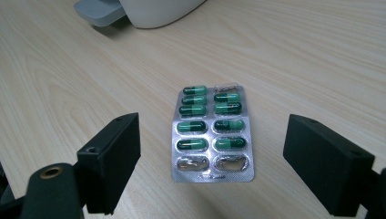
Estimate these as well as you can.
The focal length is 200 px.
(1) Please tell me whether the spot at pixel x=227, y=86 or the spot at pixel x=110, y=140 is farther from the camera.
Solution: Of the two, the spot at pixel x=227, y=86 and the spot at pixel x=110, y=140, the farther is the spot at pixel x=227, y=86.
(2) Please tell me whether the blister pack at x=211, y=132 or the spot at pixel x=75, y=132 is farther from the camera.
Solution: Of the two, the blister pack at x=211, y=132 and the spot at pixel x=75, y=132, the farther is the spot at pixel x=75, y=132.
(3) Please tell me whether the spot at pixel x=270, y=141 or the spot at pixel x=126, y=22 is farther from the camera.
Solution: Of the two, the spot at pixel x=270, y=141 and the spot at pixel x=126, y=22, the farther is the spot at pixel x=126, y=22.
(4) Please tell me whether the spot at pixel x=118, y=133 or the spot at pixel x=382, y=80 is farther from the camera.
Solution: Of the two, the spot at pixel x=118, y=133 and the spot at pixel x=382, y=80, the farther is the spot at pixel x=382, y=80.
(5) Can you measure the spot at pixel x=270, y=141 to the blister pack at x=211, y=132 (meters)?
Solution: Measured point to point, the spot at pixel x=270, y=141 and the blister pack at x=211, y=132 are 0.043 m apart.
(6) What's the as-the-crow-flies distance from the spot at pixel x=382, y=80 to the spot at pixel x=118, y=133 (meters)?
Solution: In the real scene, the spot at pixel x=382, y=80 and the spot at pixel x=118, y=133 are separated by 0.197 m, point to point.
